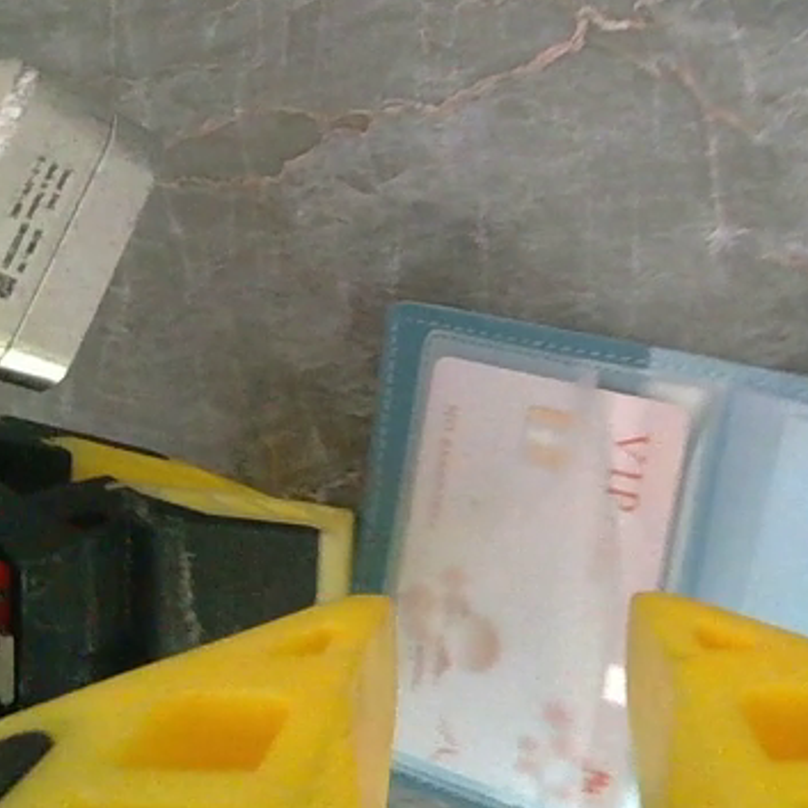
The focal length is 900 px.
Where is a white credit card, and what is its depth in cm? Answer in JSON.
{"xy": [548, 481], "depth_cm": 18.6}
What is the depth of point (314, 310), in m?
0.211
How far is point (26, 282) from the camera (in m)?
0.122
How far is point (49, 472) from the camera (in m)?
0.168
